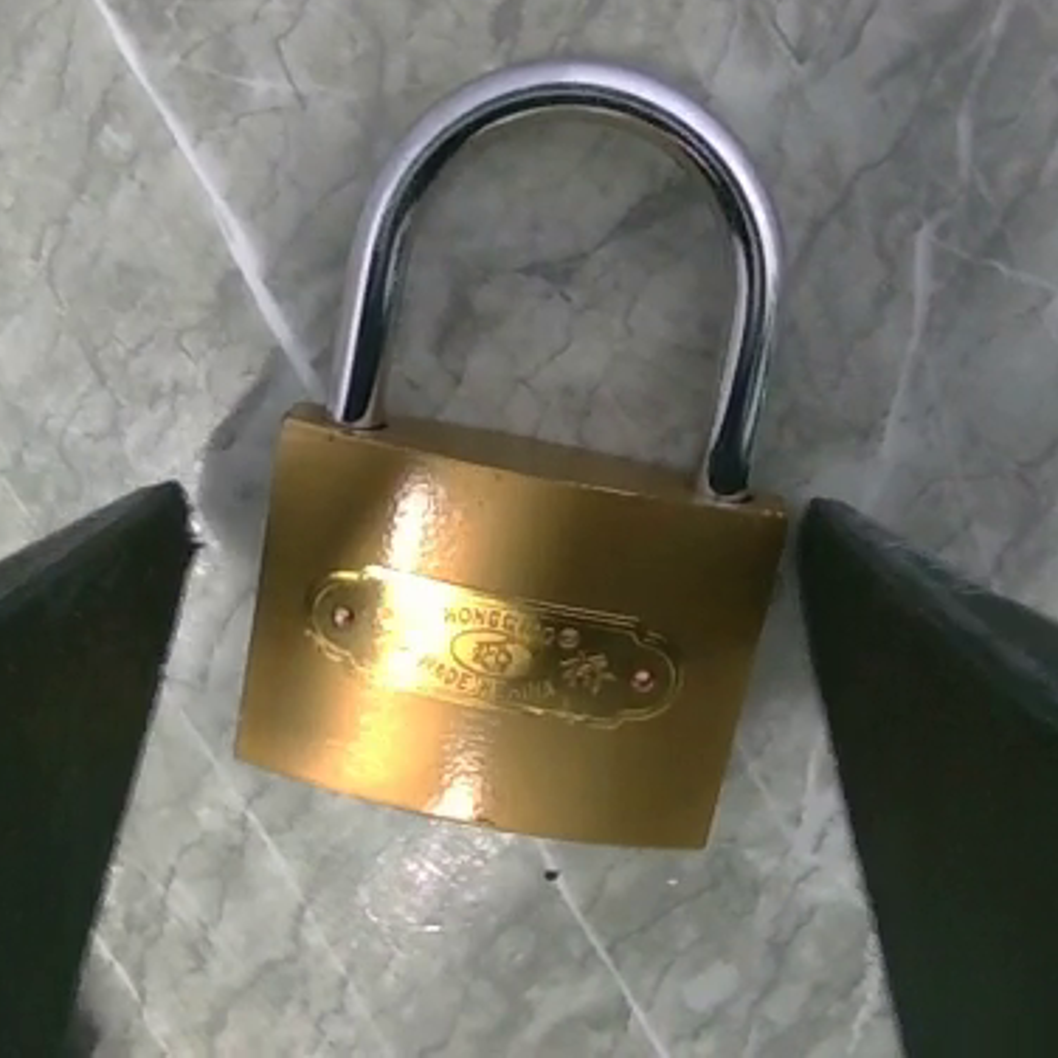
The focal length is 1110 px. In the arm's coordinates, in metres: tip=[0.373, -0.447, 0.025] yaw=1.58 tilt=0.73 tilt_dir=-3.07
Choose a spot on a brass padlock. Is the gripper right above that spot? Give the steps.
Brass padlock: at (510, 651)
Going straight down, the gripper lands at: (493, 520)
Gap right in the image ≈ 0.004 m
Gap up in the image ≈ -0.014 m
Image right, in the arm's axes = (cos(yaw), sin(yaw)) = (cos(1.58), sin(1.58)) = (-0.009, 1.000)
Image up, in the arm's axes = (-sin(yaw), cos(yaw)) = (-1.000, -0.009)
Move = gap right * image right + gap up * image up = 0.004 * (-0.009, 1.000) + (-0.014) * (-1.000, -0.009) = (0.014, 0.004) m
Target = tip + move = (0.373, -0.447) + (0.014, 0.004) = (0.387, -0.443) m
Length of the move = sqrt(0.014^2 + 0.004^2) = 0.015 m
Lined up (within 0.02 m)? 0.015 < 0.02, so yes
